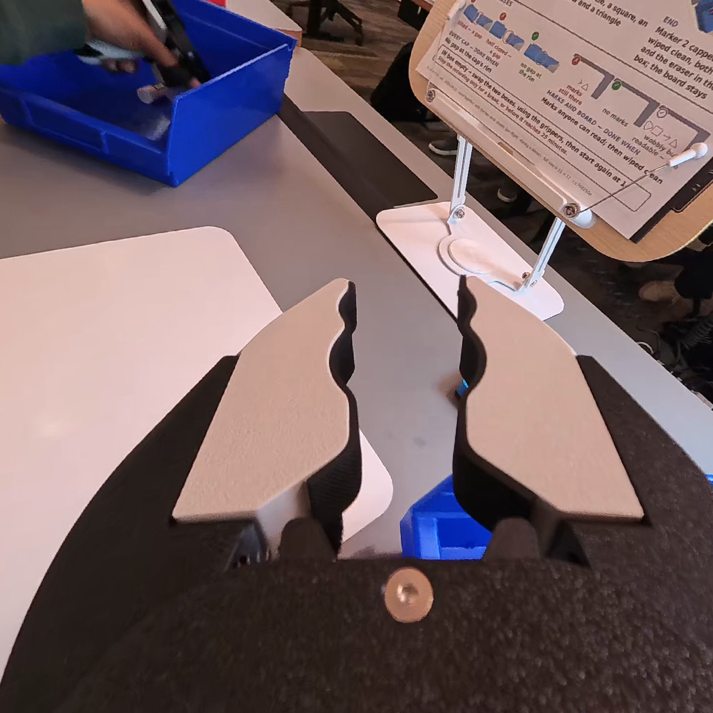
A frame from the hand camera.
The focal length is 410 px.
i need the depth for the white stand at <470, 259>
473 millimeters
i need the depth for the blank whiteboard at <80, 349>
325 millimeters
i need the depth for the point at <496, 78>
334 millimeters
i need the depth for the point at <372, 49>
3132 millimeters
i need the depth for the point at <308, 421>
81 millimeters
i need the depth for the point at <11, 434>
285 millimeters
